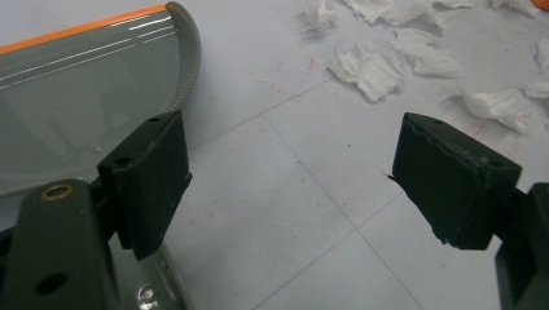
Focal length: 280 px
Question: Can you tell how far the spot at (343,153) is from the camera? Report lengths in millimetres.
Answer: 177 millimetres

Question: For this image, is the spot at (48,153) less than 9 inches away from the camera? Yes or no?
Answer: Yes

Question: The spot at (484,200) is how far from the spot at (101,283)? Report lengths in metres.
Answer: 0.085 metres

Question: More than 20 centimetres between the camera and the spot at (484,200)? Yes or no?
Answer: No

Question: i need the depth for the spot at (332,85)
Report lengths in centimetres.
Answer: 20.5 centimetres

